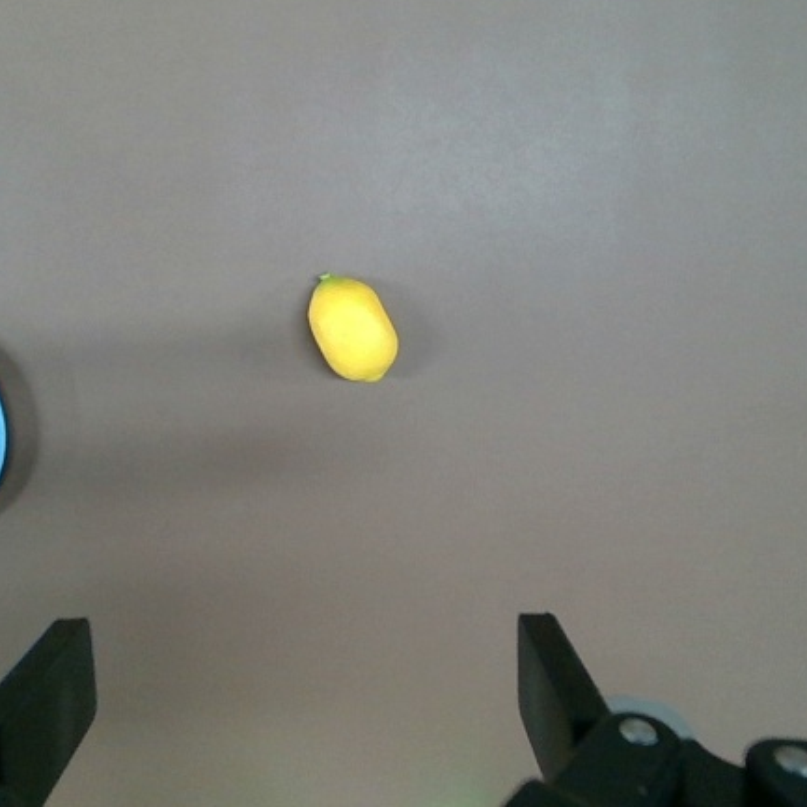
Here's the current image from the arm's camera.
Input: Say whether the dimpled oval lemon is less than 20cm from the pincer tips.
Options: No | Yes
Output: No
